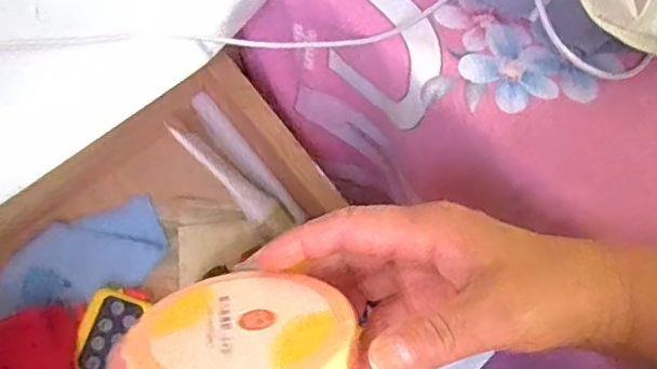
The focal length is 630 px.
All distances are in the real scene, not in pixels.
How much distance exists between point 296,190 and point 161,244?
4.82 inches

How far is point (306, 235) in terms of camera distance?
0.26 metres

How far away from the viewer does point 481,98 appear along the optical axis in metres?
0.33

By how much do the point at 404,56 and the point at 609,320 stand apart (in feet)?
0.59

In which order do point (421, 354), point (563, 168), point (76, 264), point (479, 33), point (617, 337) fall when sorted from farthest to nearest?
point (76, 264) → point (479, 33) → point (563, 168) → point (617, 337) → point (421, 354)

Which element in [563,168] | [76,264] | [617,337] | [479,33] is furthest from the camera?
[76,264]

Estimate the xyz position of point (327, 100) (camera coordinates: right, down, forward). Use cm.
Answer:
(0.0, -5.6, 42.0)

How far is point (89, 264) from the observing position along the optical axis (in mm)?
476

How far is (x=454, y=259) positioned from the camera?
237 millimetres

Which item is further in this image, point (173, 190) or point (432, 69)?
point (173, 190)

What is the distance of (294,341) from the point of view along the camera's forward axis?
8.49 inches

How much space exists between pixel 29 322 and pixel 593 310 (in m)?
0.39

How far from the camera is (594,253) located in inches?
9.42

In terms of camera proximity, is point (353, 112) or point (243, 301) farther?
point (353, 112)

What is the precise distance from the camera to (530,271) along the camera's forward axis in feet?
0.75

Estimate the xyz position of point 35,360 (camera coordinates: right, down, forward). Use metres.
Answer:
(-0.210, 0.127, 0.449)

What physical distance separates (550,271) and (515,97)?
130 millimetres

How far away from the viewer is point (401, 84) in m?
0.35

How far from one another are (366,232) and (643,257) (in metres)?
0.11

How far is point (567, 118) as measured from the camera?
0.33 metres

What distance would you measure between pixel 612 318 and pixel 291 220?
0.883 ft

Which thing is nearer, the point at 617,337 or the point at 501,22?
the point at 617,337

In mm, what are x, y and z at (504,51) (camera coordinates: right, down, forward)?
(97, -74, 346)
